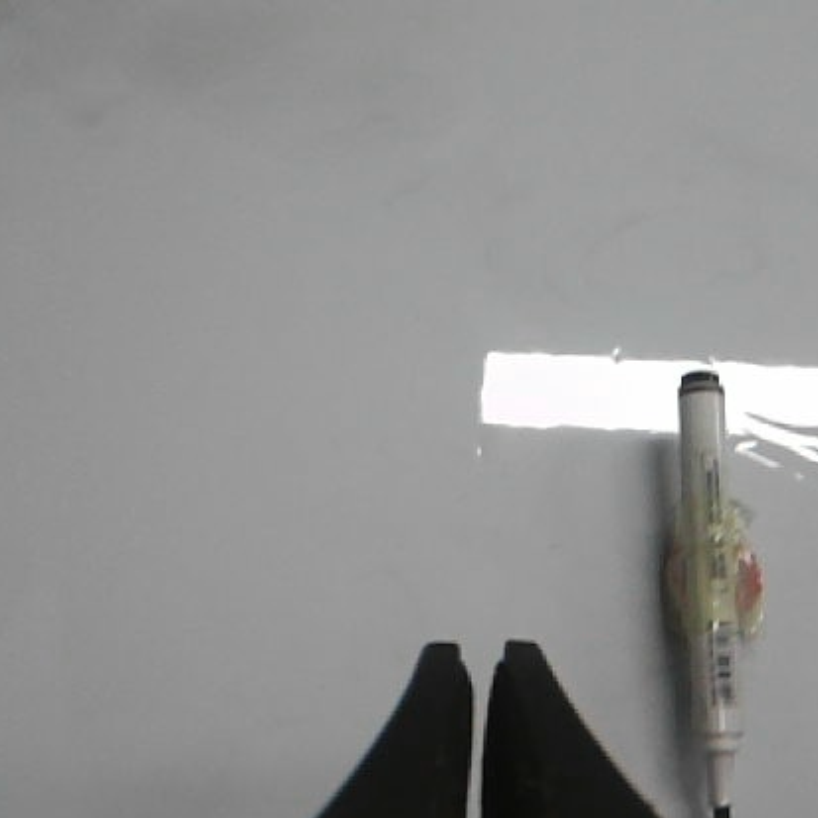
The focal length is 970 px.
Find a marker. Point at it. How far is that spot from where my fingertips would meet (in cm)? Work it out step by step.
Where the fingertips would meet: pixel (481, 713), depth ≈ 11.6 cm
Marker: pixel (710, 579), depth ≈ 29.8 cm
Forward = object depth - fingertip depth = 29.8 - 11.6 = 18.2 cm
Right of the fingertips ≈ 6.9 cm
Down from the fingertips ≈ 1.1 cm
Straight-line distance = √(forward² + right² + down²) = √(18.2² + 6.9² + 1.1²) = 19.5 cm
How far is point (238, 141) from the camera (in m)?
0.380
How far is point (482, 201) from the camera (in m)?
0.377
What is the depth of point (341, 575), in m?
0.314
